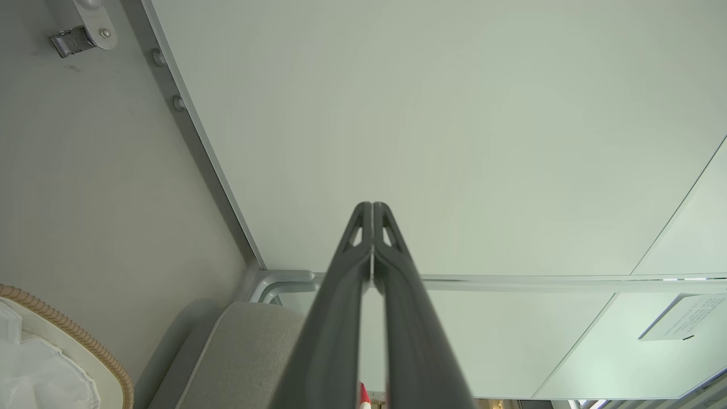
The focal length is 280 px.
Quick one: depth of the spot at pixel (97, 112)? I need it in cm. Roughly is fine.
46 centimetres.
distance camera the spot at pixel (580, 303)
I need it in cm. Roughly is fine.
87 centimetres.
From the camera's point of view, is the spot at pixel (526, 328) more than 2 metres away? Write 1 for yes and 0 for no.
0
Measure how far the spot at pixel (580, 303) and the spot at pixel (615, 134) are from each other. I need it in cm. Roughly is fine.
61 centimetres.
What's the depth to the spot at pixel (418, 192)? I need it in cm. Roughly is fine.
68 centimetres.
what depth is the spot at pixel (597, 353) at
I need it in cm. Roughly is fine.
106 centimetres.
